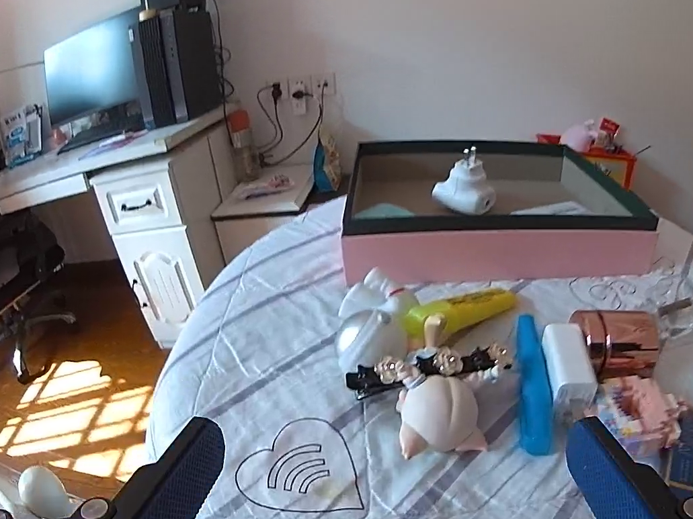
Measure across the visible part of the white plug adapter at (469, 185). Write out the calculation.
Actual size ≈ 6.0 cm
Edges: (450, 169), (493, 206)
Size in the image = √((493 − 450)² + (206 − 169)²) = 57 px
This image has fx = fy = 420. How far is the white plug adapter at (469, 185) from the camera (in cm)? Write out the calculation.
Distance = focal length × actual size ÷ size in the image = 420 × 6.0 ÷ 57 = 44.2 cm
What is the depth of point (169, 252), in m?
1.096
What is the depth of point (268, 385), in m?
0.249
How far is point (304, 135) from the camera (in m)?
1.400
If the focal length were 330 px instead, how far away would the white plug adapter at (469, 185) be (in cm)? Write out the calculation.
Distance = focal length × actual size ÷ size in the image = 330 × 6.0 ÷ 57 = 34.7 cm
